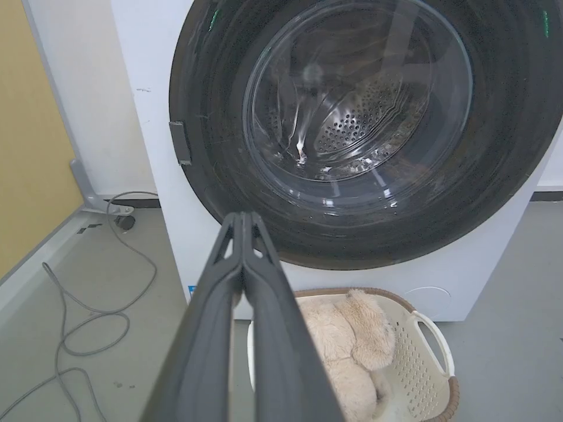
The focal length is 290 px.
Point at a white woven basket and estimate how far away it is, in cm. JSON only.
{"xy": [424, 400], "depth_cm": 43.6}
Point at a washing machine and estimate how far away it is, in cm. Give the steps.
Pixel: (349, 116)
Edges: (149, 160), (544, 160)
Span in pixels = 544 − 149 = 395 px
Actual span ≈ 54.8 cm
Distance = focal length × actual span ÷ span in pixels = 290 × 54.8 ÷ 395 = 40.2 cm
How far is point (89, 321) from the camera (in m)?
0.740
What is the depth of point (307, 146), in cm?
47.2
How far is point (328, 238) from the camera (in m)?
0.475
